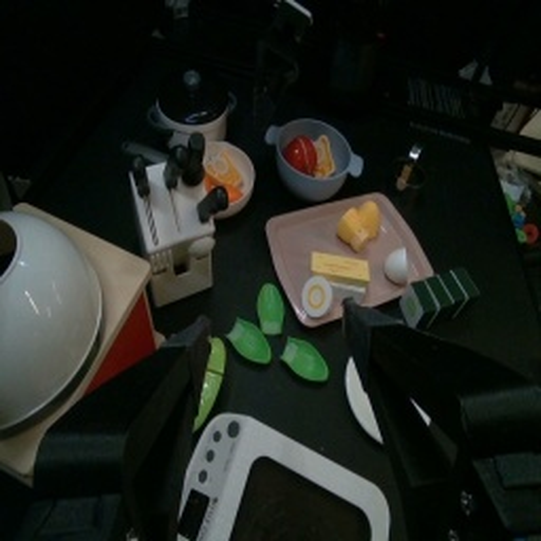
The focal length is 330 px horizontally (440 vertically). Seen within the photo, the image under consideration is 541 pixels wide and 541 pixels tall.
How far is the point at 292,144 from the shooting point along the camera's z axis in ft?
1.83

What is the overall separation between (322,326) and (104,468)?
36.3cm

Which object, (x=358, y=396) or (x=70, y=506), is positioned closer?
(x=70, y=506)

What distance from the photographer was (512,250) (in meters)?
0.54

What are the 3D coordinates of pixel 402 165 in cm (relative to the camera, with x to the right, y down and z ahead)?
(23.2, -14.2, 58.4)

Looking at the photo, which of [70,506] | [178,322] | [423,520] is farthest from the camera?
[178,322]

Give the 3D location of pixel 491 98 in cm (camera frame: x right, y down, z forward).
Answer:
(51.2, -30.5, 76.3)

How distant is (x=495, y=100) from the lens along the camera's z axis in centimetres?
76.2

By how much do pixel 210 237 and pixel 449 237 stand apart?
15.96 inches

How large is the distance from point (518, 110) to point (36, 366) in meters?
0.96

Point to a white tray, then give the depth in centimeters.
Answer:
[275,491], 29.0 centimeters

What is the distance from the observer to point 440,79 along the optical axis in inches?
30.79

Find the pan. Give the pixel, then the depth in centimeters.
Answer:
(195, 106), 54.4 centimeters

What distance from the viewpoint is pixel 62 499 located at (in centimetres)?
6.9

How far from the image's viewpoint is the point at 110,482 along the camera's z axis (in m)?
0.07

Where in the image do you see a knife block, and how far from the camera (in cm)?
(170,212), 32.3 cm

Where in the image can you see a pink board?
[358, 250]

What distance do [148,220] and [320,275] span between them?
0.21 m

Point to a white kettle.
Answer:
(43, 296)

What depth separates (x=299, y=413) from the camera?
0.36 m

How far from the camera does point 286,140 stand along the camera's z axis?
564mm
